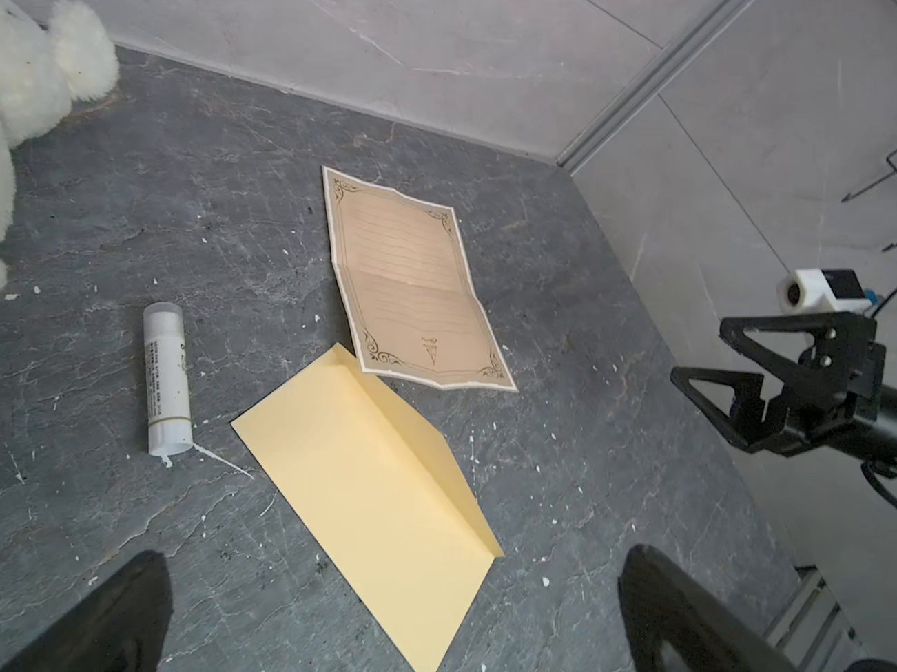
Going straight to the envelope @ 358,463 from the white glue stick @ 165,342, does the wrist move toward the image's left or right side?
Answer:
Right.
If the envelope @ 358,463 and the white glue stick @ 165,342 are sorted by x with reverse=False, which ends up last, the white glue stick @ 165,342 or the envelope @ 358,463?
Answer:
The envelope.
